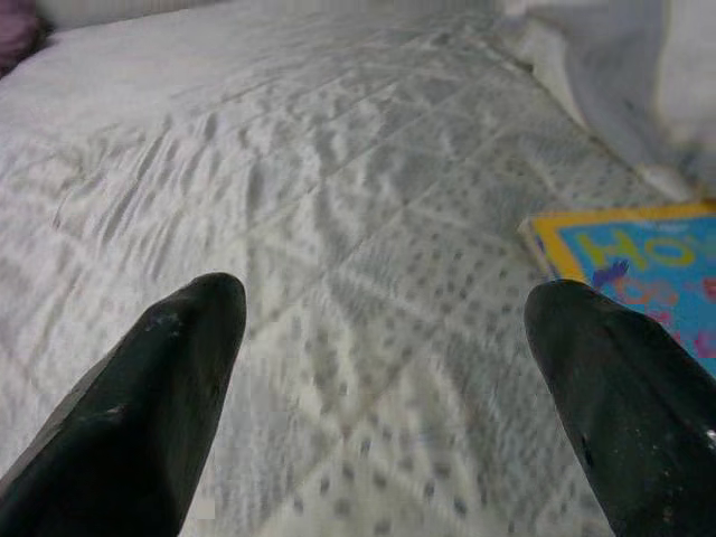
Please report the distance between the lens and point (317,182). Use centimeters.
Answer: 45.2 centimeters
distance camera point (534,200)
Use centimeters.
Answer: 38.9 centimeters
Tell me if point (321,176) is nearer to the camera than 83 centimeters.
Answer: Yes
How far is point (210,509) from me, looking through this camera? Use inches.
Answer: 9.3 inches
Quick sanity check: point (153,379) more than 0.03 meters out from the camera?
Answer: Yes
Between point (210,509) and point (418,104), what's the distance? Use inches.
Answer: 18.9 inches
